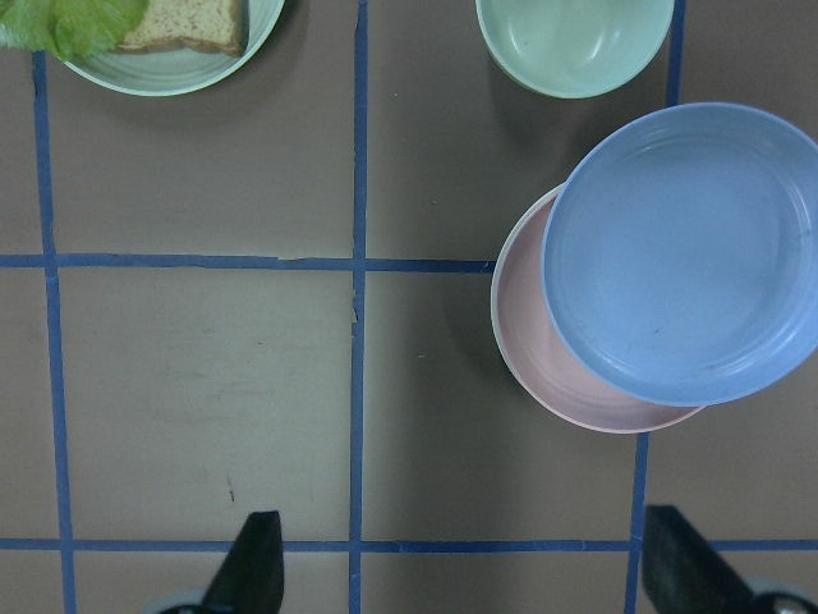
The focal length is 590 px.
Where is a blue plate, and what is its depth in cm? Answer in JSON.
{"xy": [680, 246], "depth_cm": 41.3}
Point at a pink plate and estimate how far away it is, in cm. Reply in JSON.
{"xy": [538, 358], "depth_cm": 47.4}
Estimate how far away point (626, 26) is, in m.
0.429
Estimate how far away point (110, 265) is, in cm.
46.4
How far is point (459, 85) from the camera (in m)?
0.457
